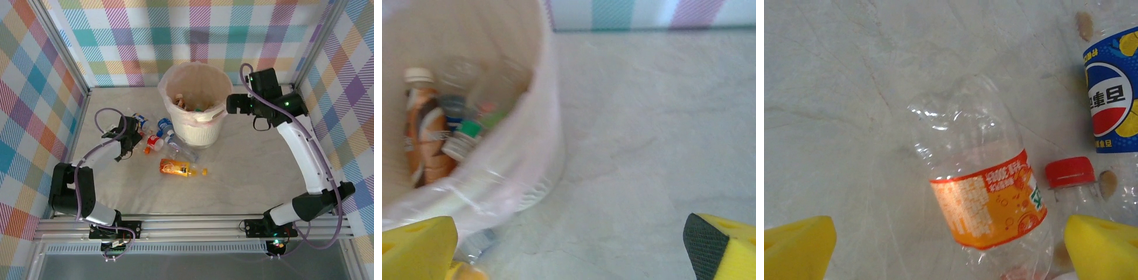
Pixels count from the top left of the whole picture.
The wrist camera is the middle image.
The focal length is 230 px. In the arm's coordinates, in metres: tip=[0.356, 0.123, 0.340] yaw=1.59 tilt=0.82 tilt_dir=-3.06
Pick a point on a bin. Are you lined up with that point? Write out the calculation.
Bin: pixel (539, 134)
Spot straight below the gripper: (583, 227)
Offset right in the image: about -0.022 m
Offset up in the image: about 0.057 m
Image right, in the arm's axes = (cos(yaw), sin(yaw)) = (cos(1.59), sin(1.59)) = (-0.019, 1.000)
Image up, in the arm's axes = (-sin(yaw), cos(yaw)) = (-1.000, -0.019)
Move = offset right * image right + offset up * image up = -0.022 * (-0.019, 1.000) + 0.057 * (-1.000, -0.019) = (-0.057, -0.023) m
New position = tip + move = (0.356, 0.123) + (-0.057, -0.023) = (0.299, 0.100) m
Length of the move = sqrt((-0.057)^2 + (-0.023)^2) = 0.061 m
Lined up (within 0.02 m)? 0.061 >= 0.02, so no
